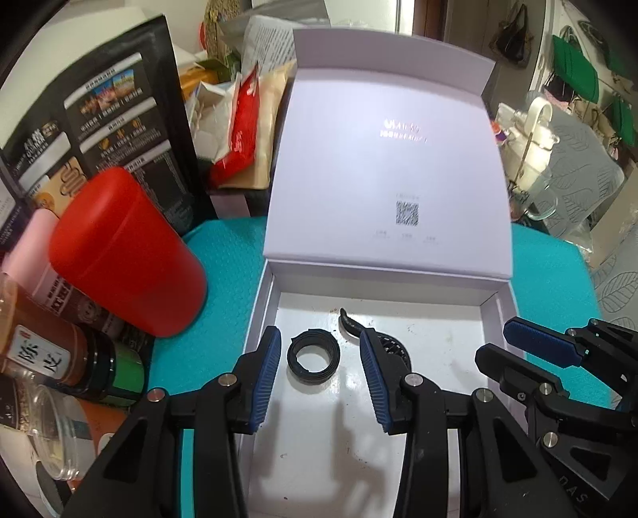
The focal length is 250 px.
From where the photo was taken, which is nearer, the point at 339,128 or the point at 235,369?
the point at 235,369

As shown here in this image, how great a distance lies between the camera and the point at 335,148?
19.2 centimetres

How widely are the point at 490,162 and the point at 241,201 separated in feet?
0.892

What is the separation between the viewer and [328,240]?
0.610ft

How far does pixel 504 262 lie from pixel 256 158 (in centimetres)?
25.6

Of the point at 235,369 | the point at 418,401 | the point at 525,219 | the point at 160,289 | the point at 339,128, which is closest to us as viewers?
the point at 418,401

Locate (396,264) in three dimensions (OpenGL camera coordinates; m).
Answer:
(0.060, 0.004, -0.181)

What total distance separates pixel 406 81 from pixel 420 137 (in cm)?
8.4

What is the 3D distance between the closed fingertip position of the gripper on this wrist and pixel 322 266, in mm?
70

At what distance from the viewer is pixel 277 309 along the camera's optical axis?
223mm

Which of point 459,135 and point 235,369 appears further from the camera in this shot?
point 459,135

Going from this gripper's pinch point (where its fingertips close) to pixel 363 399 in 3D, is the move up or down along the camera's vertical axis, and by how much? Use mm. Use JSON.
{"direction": "down", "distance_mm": 74}

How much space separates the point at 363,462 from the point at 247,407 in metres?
0.152

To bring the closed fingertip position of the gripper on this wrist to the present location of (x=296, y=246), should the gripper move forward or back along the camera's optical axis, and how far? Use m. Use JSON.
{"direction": "forward", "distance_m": 0.057}

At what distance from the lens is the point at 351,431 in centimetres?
16.7

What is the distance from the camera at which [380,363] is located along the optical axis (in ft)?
0.291

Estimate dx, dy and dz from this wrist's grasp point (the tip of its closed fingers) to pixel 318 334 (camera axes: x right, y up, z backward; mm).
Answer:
(1, -16, -57)

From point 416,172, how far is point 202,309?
0.793ft

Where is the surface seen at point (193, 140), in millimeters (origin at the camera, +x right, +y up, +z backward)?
(-132, 138, -210)

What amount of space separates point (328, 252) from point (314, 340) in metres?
0.070

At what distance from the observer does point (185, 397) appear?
0.070m

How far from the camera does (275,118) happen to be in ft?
0.692

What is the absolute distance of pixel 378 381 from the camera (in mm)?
81

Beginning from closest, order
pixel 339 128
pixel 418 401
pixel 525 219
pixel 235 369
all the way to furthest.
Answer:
1. pixel 418 401
2. pixel 235 369
3. pixel 339 128
4. pixel 525 219

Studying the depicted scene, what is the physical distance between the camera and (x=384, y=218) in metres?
0.184

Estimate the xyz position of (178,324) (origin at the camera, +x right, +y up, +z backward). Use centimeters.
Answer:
(-13.5, -5.4, -20.7)

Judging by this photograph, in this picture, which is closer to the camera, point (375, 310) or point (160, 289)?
point (160, 289)
